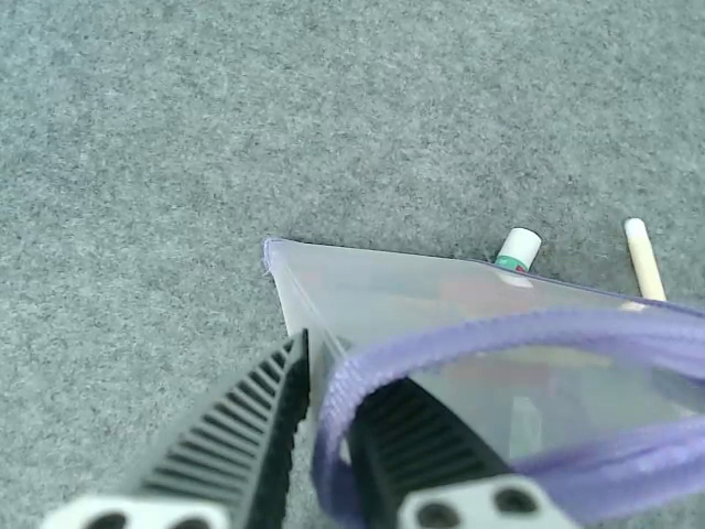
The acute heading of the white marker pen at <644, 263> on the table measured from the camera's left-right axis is 81°.
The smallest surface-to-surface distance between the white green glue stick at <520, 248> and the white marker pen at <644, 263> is 2.7 inches.
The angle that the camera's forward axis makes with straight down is 14°.
